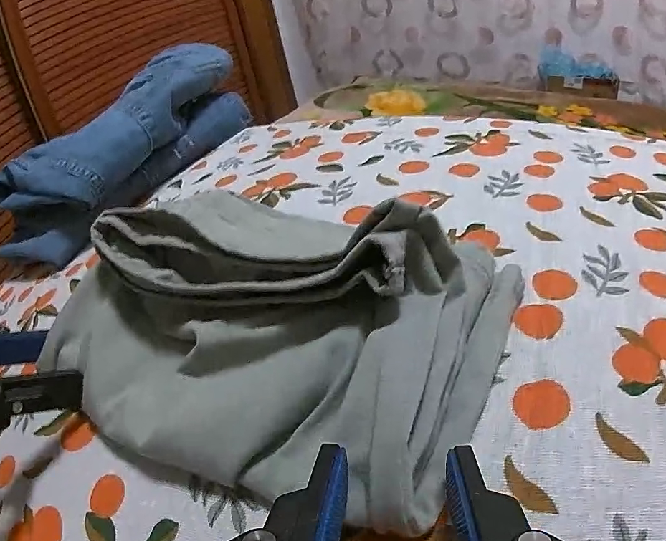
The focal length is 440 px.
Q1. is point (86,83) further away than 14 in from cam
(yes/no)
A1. Yes.

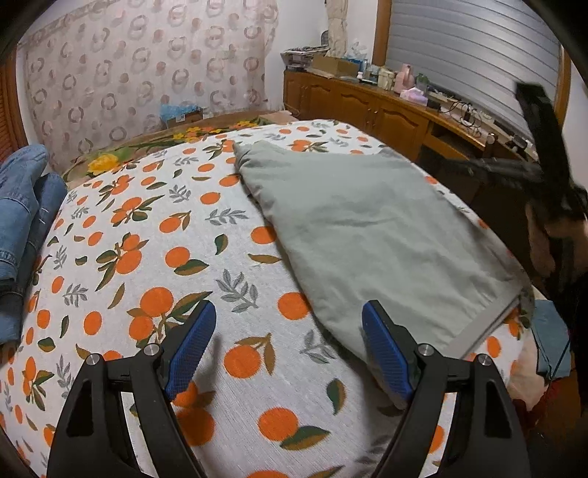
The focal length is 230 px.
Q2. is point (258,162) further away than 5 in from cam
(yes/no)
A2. Yes.

